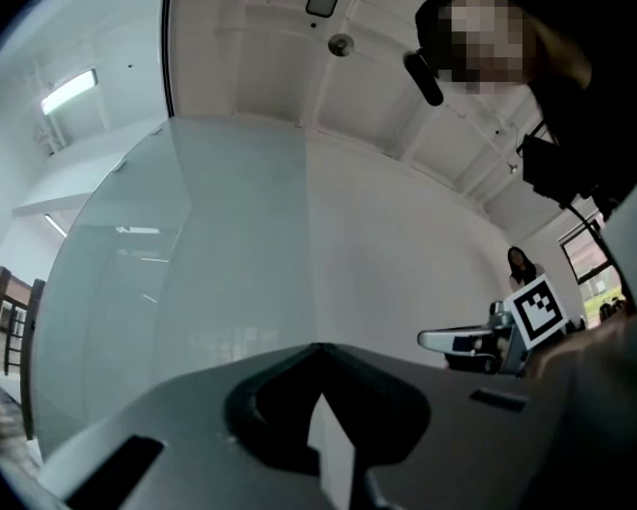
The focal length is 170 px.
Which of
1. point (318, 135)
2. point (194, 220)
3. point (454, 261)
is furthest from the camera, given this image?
point (318, 135)

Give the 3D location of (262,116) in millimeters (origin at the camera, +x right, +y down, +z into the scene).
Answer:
(-770, -1892, 1887)

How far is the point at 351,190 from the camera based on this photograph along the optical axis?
1.17 m

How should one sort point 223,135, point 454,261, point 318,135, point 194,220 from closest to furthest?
point 194,220 < point 223,135 < point 454,261 < point 318,135

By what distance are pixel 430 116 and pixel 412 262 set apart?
2.08 m

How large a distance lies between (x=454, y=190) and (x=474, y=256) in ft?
6.83

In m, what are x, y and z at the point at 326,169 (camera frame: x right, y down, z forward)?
(0.059, -0.673, 1.243)

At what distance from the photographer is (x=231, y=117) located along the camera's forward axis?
0.83 metres

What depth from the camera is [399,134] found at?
2053 mm

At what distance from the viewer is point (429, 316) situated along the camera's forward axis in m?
0.78

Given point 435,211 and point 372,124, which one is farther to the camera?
point 372,124

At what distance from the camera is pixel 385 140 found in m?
2.18

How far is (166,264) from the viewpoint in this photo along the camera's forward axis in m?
0.38

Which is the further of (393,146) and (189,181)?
(393,146)

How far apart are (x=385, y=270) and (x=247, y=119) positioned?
47.71 inches

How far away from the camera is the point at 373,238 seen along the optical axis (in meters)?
0.95

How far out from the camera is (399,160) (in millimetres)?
2199

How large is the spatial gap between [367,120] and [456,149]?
1611 millimetres

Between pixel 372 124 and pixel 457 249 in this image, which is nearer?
pixel 457 249

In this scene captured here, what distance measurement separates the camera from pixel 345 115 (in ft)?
6.21

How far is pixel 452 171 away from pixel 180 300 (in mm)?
3860

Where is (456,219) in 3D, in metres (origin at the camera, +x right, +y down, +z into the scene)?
(1.538, -0.407, 1.556)

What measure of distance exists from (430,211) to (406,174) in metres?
1.02
